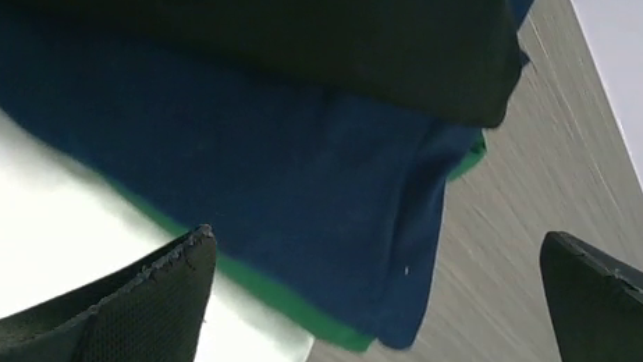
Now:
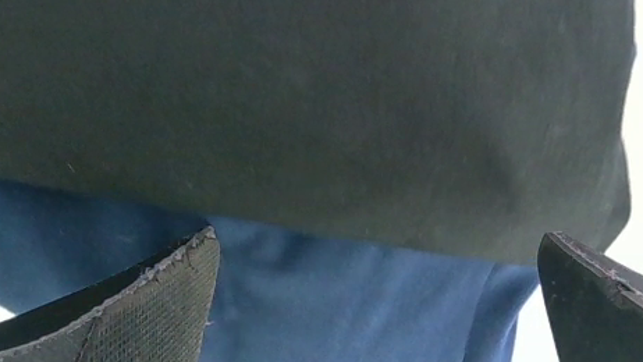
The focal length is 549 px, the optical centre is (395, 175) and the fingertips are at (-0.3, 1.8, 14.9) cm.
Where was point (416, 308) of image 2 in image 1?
[355, 157]
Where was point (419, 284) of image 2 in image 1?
[357, 139]
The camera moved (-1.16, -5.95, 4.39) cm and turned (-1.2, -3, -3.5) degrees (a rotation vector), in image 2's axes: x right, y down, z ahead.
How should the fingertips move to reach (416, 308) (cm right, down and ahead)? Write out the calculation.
Same point in image 1: (355, 157)
Lens distortion: small
Without the rotation = (355, 157) rotated by (1.2, 3, 3.5) degrees = (385, 144)
Shift in y = 144 - 308 = -164 px
Pixels from centre = 144 - 175 = -31 px
Depth = (focal length × move down - pixels from centre × move ahead) / shift = (549 × (-5.95) - (-31) × 4.39) / (-164) = (-3266.55 - (-136.09)) / (-164) = -3130.46 / (-164) = 19.1 cm
Right of the camera = (x - centre x) × depth / focal length = (416 - 395) × 19.1 / 549 = 0.7 cm
Down from the camera = (y - centre y) × depth / focal length = (308 - 175) × 19.1 / 549 = 4.6 cm
Offset = (right, down, depth) - fingertips = (0.7, 4.6, 19.1) - (-0.3, 1.8, 14.9) = (1.0, 2.8, 4.2) cm
Would the fingertips close on that exact spot? no
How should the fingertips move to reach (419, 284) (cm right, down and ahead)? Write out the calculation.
Same point in image 1: (357, 139)
Lens distortion: small
Without the rotation = (357, 139) rotated by (1.2, 3, 3.5) degrees = (388, 126)
Shift in y = 126 - 284 = -158 px
Pixels from centre = 126 - 175 = -49 px
Depth = (focal length × move down - pixels from centre × move ahead) / shift = (549 × (-5.95) - (-49) × 4.39) / (-158) = (-3266.55 - (-215.11)) / (-158) = -3051.44 / (-158) = 19.3 cm
Right of the camera = (x - centre x) × depth / focal length = (419 - 395) × 19.3 / 549 = 0.8 cm
Down from the camera = (y - centre y) × depth / focal length = (284 - 175) × 19.3 / 549 = 3.8 cm
Offset = (right, down, depth) - fingertips = (0.8, 3.8, 19.3) - (-0.3, 1.8, 14.9) = (1.1, 2.0, 4.4) cm
Would the fingertips close on that exact spot? no
